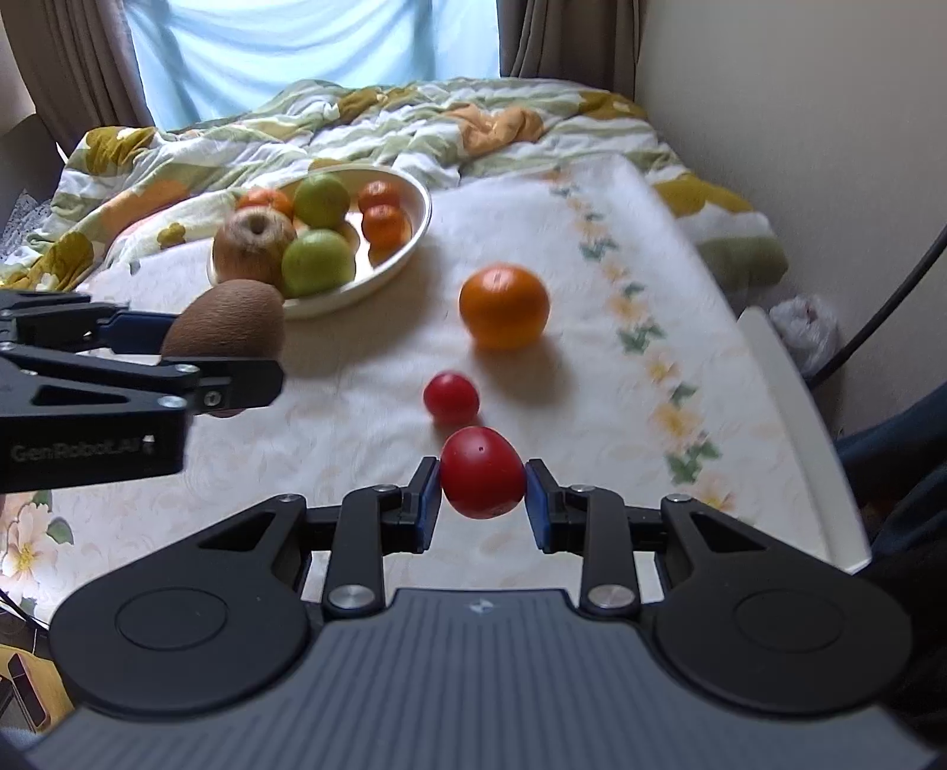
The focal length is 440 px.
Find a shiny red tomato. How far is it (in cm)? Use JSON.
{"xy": [451, 399], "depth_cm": 24.6}
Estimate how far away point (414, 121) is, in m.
0.908
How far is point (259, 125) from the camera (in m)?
0.889
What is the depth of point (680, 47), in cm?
84.7
